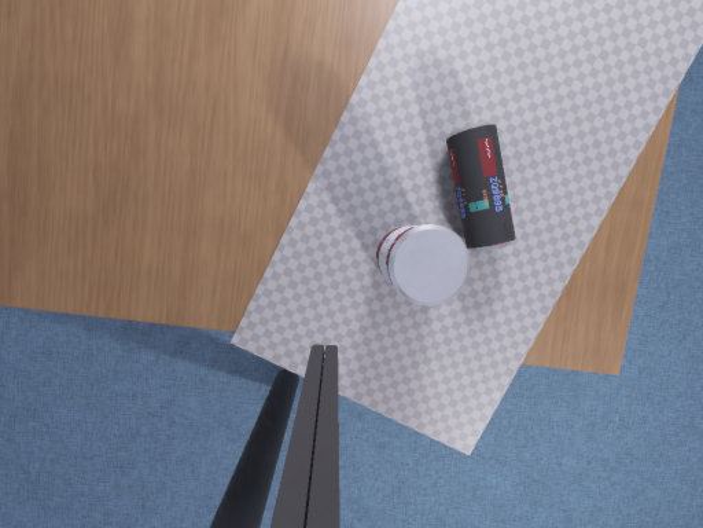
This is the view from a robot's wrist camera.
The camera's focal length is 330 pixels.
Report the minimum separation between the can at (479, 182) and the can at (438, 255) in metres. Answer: 0.03
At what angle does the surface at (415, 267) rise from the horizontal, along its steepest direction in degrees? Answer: 0
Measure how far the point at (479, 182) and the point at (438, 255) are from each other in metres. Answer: 0.11
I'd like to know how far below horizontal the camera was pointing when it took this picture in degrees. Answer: 84
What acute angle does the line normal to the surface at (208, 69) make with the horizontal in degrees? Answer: 90
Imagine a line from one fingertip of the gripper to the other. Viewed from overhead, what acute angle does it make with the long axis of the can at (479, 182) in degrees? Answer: 76
